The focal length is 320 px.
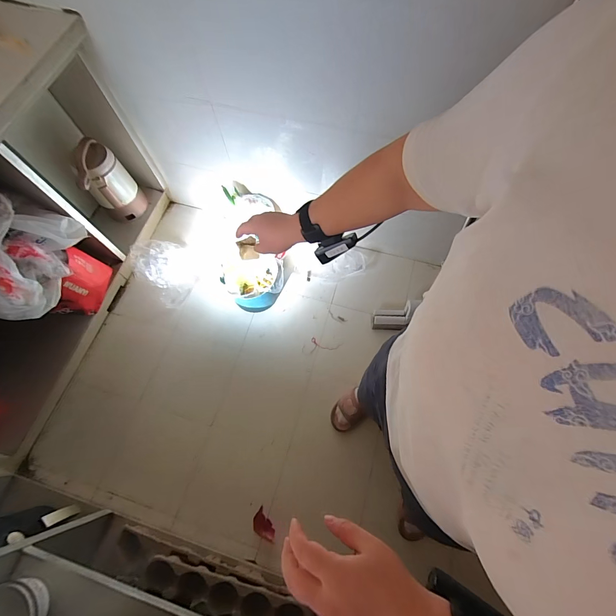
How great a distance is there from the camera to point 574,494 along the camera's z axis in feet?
0.53

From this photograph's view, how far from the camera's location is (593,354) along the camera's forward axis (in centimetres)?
15.7

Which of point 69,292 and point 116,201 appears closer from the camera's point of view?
point 69,292

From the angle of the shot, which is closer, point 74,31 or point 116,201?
point 74,31

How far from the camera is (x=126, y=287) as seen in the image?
139.0 centimetres

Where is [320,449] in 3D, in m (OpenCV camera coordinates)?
(0.044, 0.503, 1.128)

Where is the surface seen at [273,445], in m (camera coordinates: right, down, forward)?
(-0.130, 0.514, 1.192)

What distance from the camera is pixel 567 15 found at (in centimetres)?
18.2

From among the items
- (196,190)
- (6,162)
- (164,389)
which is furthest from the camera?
(196,190)

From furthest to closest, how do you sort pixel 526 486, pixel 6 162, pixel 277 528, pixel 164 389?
pixel 164 389 > pixel 277 528 > pixel 6 162 > pixel 526 486

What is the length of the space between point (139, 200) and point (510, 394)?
1512 millimetres

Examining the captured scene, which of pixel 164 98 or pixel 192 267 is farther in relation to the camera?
pixel 192 267

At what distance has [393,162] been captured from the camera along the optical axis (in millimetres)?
345

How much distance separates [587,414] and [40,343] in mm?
1541

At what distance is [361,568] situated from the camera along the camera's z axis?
29.5cm

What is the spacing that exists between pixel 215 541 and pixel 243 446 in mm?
295

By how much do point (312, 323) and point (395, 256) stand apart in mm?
483

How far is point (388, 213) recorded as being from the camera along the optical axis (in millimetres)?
408

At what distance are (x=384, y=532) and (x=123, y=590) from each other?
77.2 centimetres

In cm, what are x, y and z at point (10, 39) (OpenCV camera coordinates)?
(-72.7, -65.5, 77.6)

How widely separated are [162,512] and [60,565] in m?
0.43

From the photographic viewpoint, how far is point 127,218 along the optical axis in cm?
135.7

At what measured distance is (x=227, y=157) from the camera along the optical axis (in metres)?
1.31
